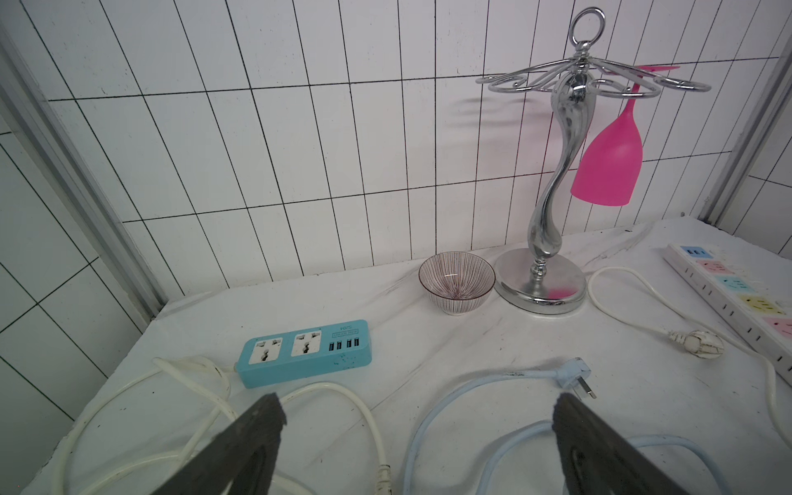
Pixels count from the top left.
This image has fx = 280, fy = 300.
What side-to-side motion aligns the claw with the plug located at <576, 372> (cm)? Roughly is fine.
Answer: 19 cm to the right
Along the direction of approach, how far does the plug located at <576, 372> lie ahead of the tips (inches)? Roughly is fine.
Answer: about 7 in
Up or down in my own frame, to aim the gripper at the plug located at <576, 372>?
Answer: down
